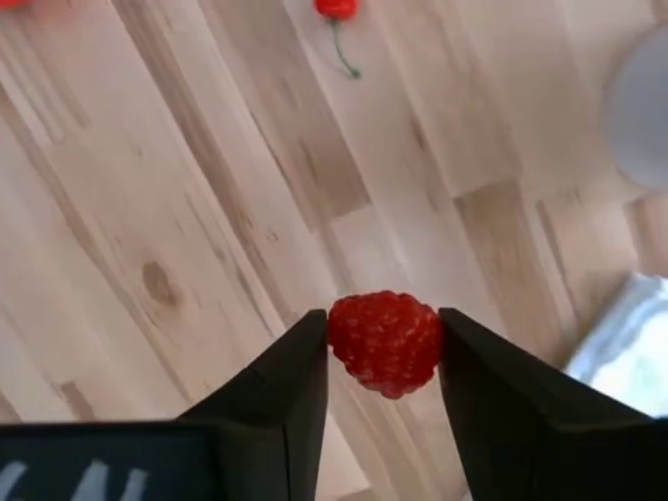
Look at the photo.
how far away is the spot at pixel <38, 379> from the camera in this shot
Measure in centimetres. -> The distance from the camera to the spot at pixel <38, 379> is 32.6 cm.
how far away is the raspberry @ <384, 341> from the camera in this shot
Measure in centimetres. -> The distance from the camera to the raspberry @ <384, 341> is 9.5 cm.
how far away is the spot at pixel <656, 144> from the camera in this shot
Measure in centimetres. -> The distance from the camera to the spot at pixel <656, 144> is 20.5 cm.
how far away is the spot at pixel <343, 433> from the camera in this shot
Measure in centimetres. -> The distance from the camera to the spot at pixel <343, 433> is 31.2 cm.
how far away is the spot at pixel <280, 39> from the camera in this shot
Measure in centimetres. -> The distance from the camera to the spot at pixel <280, 39> is 24.7 cm.
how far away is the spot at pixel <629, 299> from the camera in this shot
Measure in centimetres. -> The distance from the camera to the spot at pixel <629, 299> is 26.1 cm.
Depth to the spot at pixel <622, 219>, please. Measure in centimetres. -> Measured from the camera, the spot at pixel <622, 219> is 25.5 cm away.
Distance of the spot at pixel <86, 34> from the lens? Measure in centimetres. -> The image puts the spot at pixel <86, 34> at a depth of 26.0 cm.
